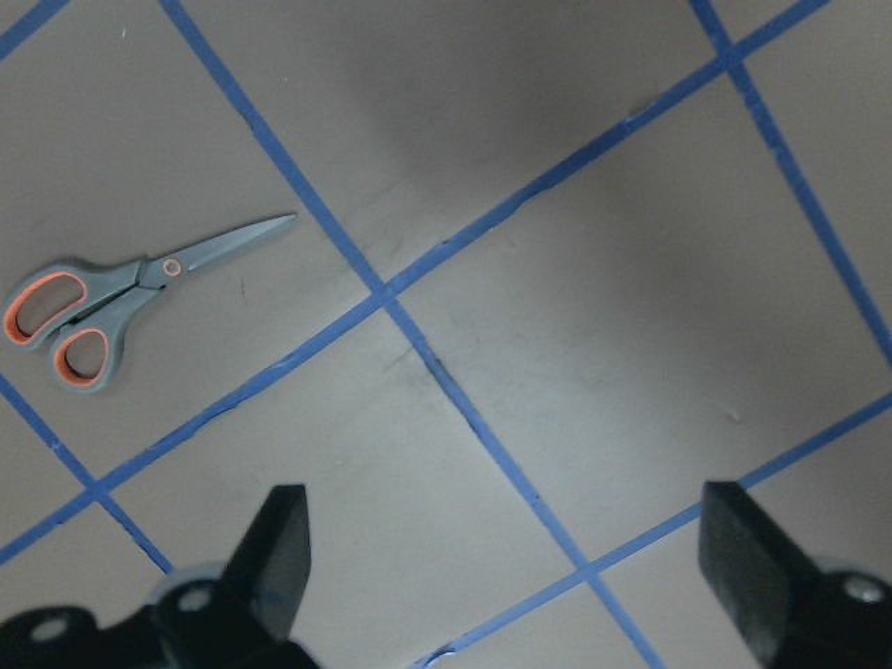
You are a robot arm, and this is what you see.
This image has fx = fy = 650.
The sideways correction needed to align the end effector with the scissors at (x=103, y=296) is 0.23 m to the left.
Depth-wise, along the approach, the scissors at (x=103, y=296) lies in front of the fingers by 0.24 m.
